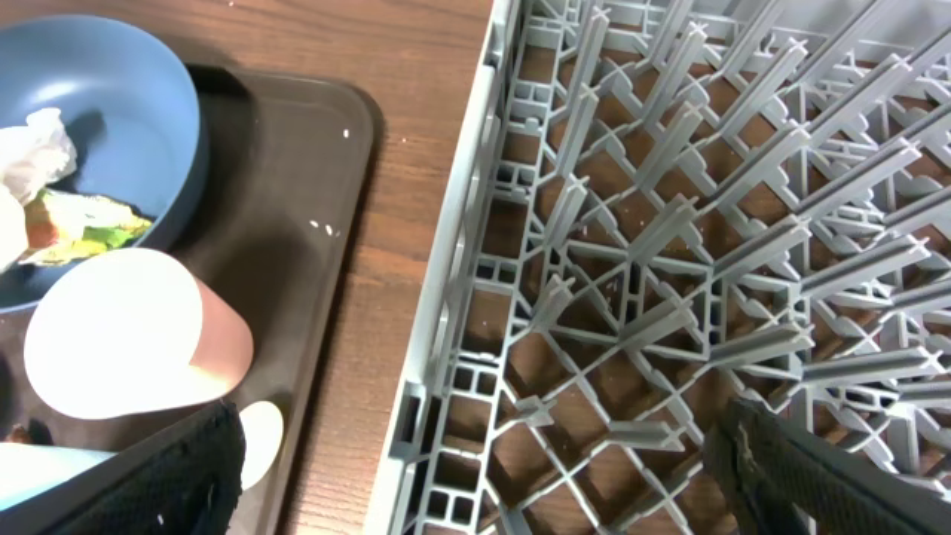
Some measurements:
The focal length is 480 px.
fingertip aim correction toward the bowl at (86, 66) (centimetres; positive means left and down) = [27.2, -5.9]
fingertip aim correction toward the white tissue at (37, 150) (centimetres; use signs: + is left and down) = [27.0, -1.3]
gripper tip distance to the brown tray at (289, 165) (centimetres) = 29.1
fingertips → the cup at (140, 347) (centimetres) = 18.4
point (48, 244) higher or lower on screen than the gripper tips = higher
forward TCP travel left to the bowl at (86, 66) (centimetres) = 28.9
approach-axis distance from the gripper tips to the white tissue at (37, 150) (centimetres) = 22.5
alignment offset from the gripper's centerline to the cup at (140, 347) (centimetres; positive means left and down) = [14.5, 4.8]
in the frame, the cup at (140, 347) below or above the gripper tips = above
